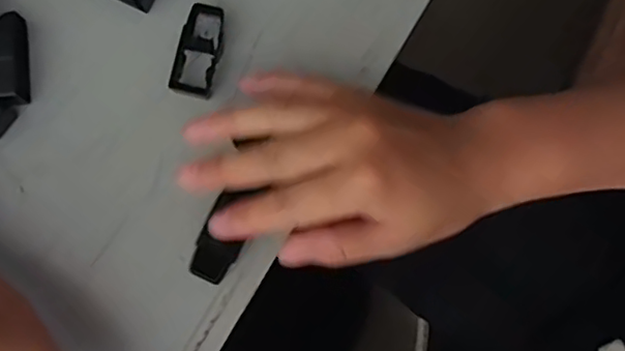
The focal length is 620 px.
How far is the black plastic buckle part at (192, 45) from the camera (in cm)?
34.2
